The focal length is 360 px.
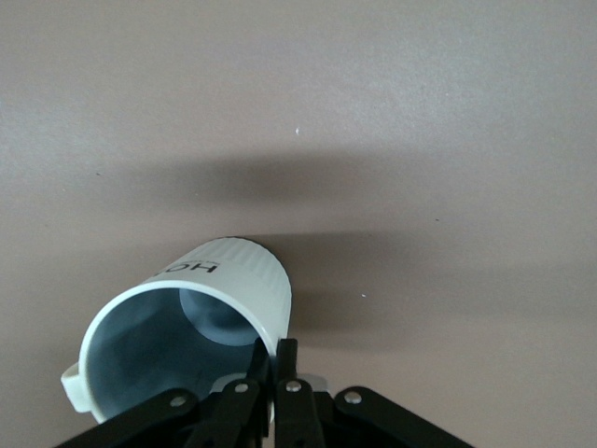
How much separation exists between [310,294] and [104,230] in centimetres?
14.7

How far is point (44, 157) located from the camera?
238mm

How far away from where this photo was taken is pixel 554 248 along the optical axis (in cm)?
21.3

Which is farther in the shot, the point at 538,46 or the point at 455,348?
the point at 455,348

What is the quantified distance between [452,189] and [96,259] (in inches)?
9.48

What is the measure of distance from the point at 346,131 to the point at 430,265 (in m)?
0.098

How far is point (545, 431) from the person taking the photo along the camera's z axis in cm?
24.4

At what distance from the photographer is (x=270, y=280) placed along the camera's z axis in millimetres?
192

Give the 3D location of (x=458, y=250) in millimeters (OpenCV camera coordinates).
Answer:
(97, 15, 221)

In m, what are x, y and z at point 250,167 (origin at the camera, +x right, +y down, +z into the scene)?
(-0.031, -0.036, 0.223)

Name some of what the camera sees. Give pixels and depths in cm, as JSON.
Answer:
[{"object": "cup", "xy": [190, 313], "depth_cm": 23.2}]

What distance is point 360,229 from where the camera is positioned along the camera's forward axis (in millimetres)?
225

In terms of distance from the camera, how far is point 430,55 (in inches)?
7.70

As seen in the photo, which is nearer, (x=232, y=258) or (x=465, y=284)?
(x=232, y=258)

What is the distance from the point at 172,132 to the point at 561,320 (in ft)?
0.884

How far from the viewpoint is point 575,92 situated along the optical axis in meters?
0.192

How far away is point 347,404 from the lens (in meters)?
0.106
